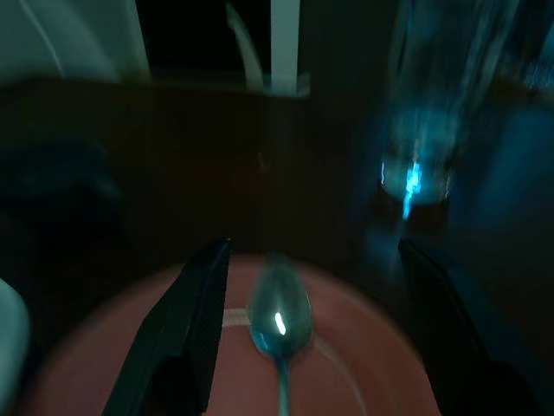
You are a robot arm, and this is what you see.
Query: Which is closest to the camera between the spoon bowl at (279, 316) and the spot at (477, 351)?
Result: Closer: the spot at (477, 351)
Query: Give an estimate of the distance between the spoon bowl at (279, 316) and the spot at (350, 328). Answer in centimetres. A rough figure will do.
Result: Around 4 centimeters.
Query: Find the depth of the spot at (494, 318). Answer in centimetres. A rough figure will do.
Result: 7 centimeters or so.
